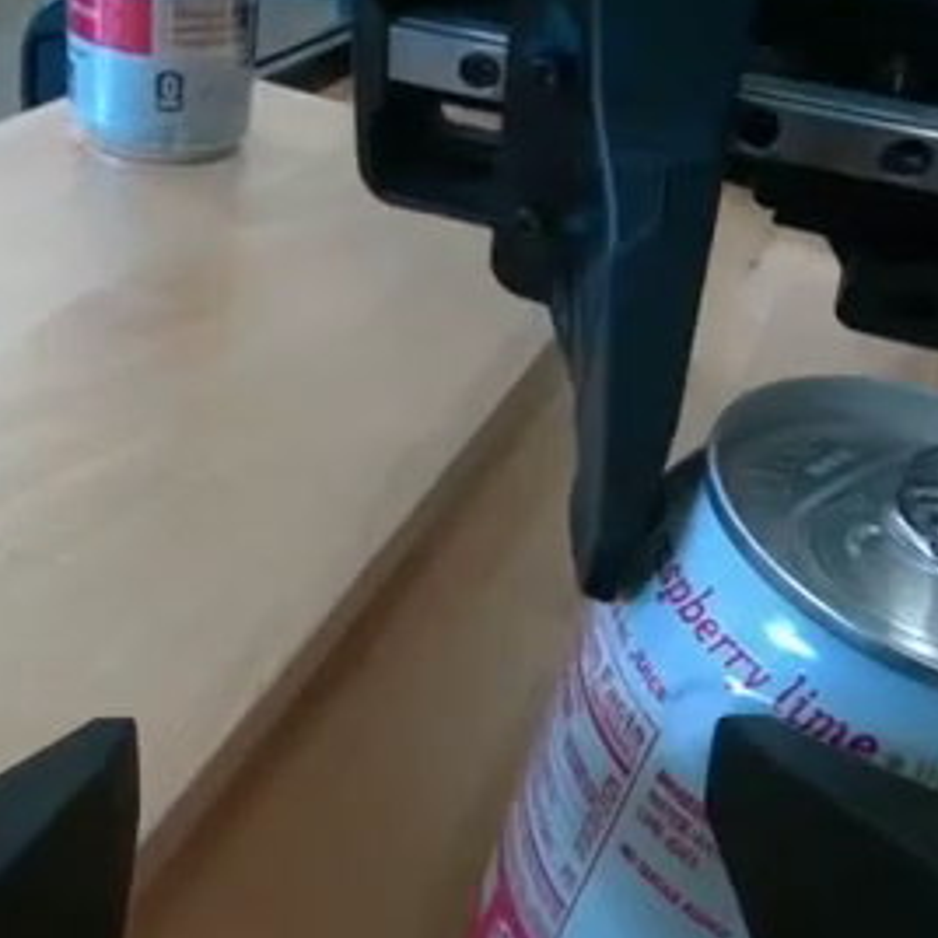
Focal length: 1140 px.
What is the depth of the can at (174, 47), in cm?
33.3
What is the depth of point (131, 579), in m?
0.205
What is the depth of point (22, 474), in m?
0.223
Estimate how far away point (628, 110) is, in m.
0.125
